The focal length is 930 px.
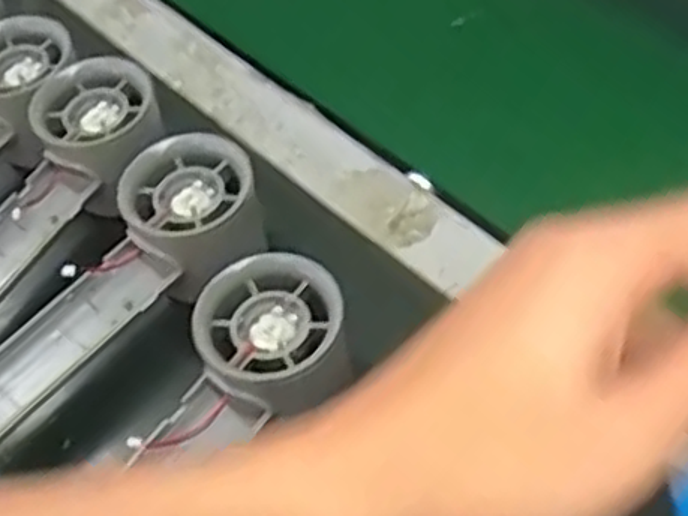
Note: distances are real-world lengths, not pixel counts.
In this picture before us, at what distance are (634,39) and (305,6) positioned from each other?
0.326 metres

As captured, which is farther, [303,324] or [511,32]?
[511,32]

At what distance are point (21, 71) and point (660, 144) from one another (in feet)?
2.208

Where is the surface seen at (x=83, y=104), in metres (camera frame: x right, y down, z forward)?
(-0.125, -0.074, 0.447)

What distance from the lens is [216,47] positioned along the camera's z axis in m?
0.525

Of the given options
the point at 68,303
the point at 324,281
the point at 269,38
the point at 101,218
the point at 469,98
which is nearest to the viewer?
the point at 324,281

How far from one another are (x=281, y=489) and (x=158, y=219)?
0.200 meters

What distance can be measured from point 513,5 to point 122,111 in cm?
51.2

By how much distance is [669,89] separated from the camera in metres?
0.910

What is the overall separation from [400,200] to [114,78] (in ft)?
0.492

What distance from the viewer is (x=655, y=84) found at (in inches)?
35.68

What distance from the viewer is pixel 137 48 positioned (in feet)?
1.808

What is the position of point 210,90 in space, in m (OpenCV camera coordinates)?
(-0.073, -0.092, 0.510)

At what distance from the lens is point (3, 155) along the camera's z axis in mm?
461

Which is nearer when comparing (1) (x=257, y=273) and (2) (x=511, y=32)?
(1) (x=257, y=273)

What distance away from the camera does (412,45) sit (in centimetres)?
84.9

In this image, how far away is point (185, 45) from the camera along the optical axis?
533mm

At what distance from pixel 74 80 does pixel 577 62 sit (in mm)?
579

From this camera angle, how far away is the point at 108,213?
1.444 feet

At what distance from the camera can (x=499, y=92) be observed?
2.941 ft

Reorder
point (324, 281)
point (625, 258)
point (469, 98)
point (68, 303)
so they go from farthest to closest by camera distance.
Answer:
point (469, 98) > point (68, 303) > point (324, 281) > point (625, 258)

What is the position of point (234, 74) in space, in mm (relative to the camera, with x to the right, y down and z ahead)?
(-60, -102, 514)

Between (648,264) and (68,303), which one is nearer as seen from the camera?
(648,264)
